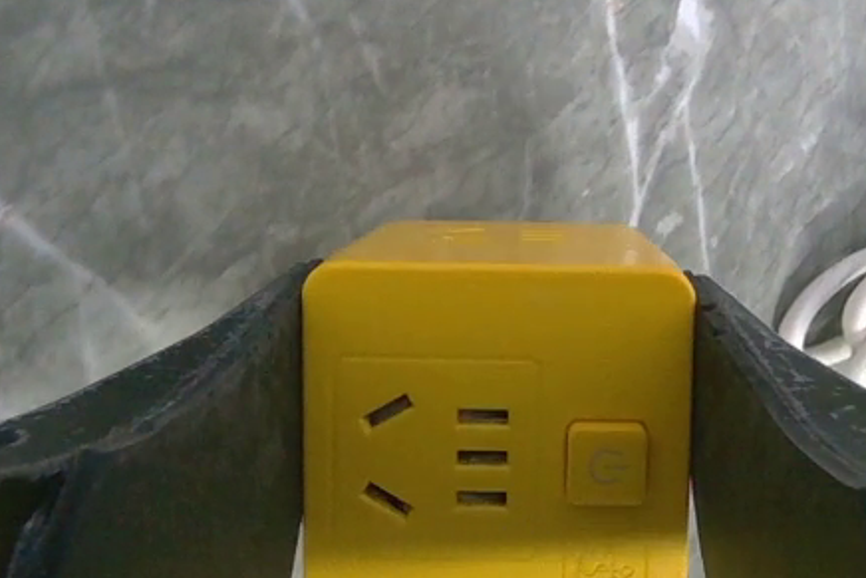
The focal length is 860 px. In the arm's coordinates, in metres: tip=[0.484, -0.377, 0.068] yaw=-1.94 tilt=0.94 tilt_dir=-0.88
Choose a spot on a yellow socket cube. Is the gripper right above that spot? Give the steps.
Yellow socket cube: at (495, 441)
Going straight down, the gripper lands at: (509, 286)
Offset right in the image ~ -0.015 m
Offset up in the image ~ -0.017 m
Image right, in the arm's axes = (cos(yaw), sin(yaw)) = (cos(-1.94), sin(-1.94)) = (-0.361, -0.933)
Image up, in the arm's axes = (-sin(yaw), cos(yaw)) = (0.933, -0.361)
Move = offset right * image right + offset up * image up = -0.015 * (-0.361, -0.933) + (-0.017) * (0.933, -0.361) = (-0.010, 0.020) m
New position = tip + move = (0.484, -0.377) + (-0.010, 0.020) = (0.474, -0.357) m
Distance to move = sqrt((-0.010)**2 + 0.020**2) = 0.022 m
Lined up (within 0.02 m)? 0.022 >= 0.02, so no
